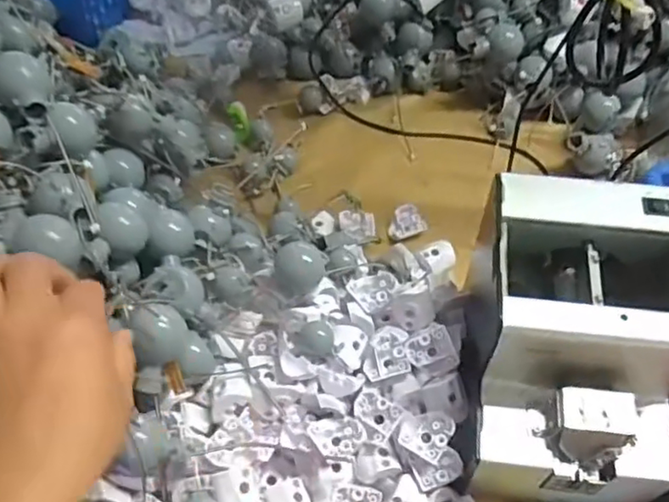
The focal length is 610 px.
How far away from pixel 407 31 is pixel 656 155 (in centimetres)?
29.2

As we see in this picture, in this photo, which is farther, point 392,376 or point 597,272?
point 392,376

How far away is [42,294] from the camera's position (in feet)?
0.98

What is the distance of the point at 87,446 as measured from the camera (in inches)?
10.78

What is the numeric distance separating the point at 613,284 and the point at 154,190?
370 mm

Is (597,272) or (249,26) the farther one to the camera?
(249,26)

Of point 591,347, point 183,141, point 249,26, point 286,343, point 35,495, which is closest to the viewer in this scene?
point 35,495

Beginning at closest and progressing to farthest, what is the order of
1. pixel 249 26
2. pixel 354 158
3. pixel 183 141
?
pixel 183 141 < pixel 354 158 < pixel 249 26

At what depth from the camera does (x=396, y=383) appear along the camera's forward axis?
417 millimetres

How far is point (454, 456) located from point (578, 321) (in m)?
0.12

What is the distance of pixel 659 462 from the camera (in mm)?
357

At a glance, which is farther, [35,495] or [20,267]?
[20,267]

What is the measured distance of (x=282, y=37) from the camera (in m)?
0.73

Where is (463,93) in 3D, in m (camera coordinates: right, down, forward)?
(0.148, -0.171, 0.721)

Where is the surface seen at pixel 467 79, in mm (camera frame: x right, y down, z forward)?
(150, -184, 715)

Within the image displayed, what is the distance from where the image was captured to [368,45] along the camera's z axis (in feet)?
2.37

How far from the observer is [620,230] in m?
0.39

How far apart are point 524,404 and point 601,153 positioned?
33.4cm

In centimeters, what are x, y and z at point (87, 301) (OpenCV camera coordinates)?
(-11.9, 2.6, 30.1)

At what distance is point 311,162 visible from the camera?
0.63m

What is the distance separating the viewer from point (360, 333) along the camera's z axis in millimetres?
437

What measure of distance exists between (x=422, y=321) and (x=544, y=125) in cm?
32.5
